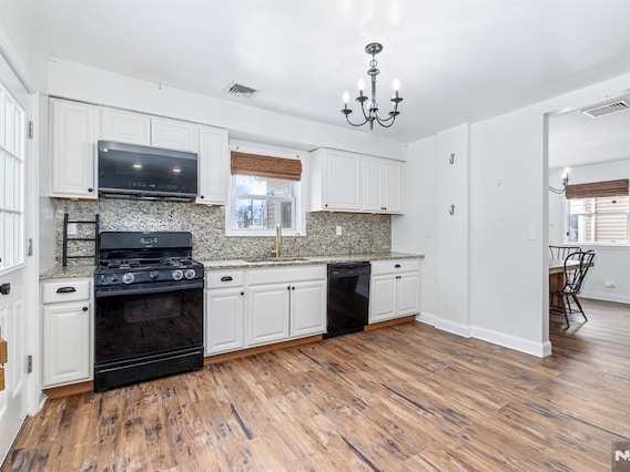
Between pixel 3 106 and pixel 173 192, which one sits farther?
pixel 173 192

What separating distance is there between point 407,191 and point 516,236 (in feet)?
5.30

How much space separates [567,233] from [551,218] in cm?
39

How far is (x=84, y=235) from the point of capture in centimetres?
297

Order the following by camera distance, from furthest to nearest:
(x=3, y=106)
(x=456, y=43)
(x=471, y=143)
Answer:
(x=471, y=143)
(x=456, y=43)
(x=3, y=106)

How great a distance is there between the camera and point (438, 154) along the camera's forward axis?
4.19 metres

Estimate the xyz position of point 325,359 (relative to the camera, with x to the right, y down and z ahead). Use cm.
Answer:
(10, 115, 317)

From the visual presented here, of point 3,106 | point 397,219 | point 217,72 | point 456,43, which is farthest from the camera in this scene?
point 397,219

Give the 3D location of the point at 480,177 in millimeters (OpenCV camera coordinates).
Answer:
(1868, -655, 3745)

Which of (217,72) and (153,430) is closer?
(153,430)

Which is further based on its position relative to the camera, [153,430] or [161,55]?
[161,55]

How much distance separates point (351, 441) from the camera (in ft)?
6.29

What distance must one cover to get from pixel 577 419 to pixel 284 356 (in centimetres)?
228

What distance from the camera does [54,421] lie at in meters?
2.16

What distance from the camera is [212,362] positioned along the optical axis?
307 centimetres

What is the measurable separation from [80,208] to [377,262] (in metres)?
2.99

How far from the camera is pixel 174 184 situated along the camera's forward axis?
2.96 meters

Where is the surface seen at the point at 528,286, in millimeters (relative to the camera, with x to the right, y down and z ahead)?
(2127, 502, 3296)

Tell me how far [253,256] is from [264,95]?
5.54 feet

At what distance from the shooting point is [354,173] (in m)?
4.19

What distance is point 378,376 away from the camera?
2.79 metres

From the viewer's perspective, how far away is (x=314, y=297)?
3.60 metres

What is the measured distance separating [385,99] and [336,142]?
0.96 meters
